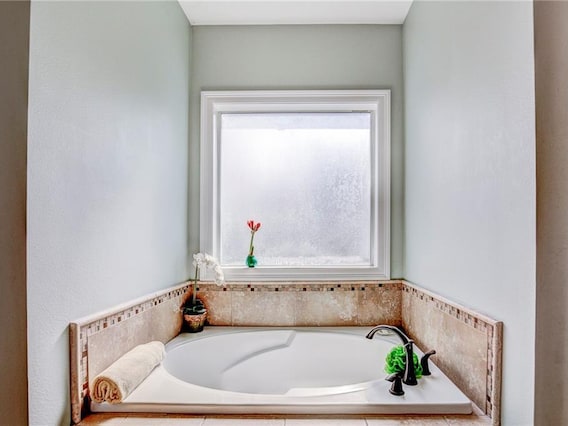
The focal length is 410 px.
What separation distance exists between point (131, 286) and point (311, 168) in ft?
4.40

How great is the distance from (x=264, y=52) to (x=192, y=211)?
42.4 inches

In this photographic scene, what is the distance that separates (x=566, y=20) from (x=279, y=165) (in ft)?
5.65

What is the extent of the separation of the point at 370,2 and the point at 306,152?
3.00ft

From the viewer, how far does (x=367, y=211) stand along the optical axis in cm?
255

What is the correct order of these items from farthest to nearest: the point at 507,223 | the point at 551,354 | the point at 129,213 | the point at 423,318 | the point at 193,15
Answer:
the point at 193,15, the point at 423,318, the point at 129,213, the point at 507,223, the point at 551,354

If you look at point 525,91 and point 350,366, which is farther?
point 350,366

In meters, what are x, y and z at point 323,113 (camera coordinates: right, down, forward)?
(0.25, -0.64, 2.59)

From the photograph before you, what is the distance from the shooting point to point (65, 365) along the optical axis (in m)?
1.26

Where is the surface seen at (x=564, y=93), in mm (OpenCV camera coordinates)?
(729, -311, 1061)

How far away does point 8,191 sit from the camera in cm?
105

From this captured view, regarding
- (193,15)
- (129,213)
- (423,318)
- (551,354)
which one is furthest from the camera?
(193,15)

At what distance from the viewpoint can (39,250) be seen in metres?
1.13

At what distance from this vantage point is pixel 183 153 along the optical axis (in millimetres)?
2394

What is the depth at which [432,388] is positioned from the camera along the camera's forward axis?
1.55 m

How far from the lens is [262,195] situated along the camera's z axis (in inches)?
102

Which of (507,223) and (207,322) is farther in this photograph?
(207,322)

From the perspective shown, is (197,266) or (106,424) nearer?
(106,424)

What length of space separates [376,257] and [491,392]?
1.19 metres

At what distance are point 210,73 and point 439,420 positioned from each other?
2.17 metres

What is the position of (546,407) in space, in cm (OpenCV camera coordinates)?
(69, 51, 108)

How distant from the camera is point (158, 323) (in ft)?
6.43

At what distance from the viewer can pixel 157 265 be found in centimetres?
198
